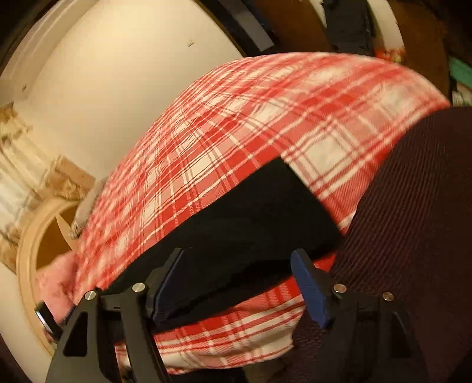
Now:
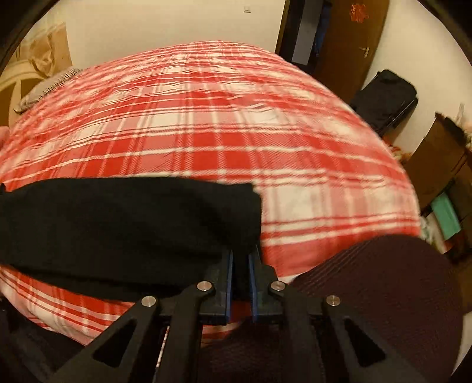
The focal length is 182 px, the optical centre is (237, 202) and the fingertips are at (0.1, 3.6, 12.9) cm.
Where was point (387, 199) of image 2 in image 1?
[397, 98]
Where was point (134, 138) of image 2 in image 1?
[188, 191]
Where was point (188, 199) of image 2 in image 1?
[244, 201]
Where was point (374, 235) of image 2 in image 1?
[405, 133]
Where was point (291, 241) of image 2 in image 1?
[339, 183]
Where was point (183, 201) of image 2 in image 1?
[242, 203]
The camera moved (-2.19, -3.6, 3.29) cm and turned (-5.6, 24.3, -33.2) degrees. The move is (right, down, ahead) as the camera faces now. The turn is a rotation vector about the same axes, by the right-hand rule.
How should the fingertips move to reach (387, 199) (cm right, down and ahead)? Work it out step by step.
Same point in image 1: (397, 98)
Lens distortion: too large to triangulate
Depth ~ 21.5 cm
Right of the camera ~ 23.8 cm
Down from the camera ~ -0.5 cm
Offset = (right, down, depth) - fingertips = (23.8, -0.5, 21.5) - (0.1, 3.6, 12.9) = (23.7, -4.1, 8.6) cm
If I closed now, would that point be between the fingertips? no
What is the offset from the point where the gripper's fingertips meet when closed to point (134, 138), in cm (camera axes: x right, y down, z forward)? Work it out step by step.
Same point in image 1: (188, 191)
Lens distortion: too large to triangulate
Depth ~ 22.4 cm
Right of the camera ~ -15.1 cm
Down from the camera ~ -9.5 cm
Offset = (right, down, depth) - fingertips = (-15.1, -9.5, 22.4) - (0.1, 3.6, 12.9) = (-15.2, -13.1, 9.5) cm
If I closed now, would that point be between the fingertips? no
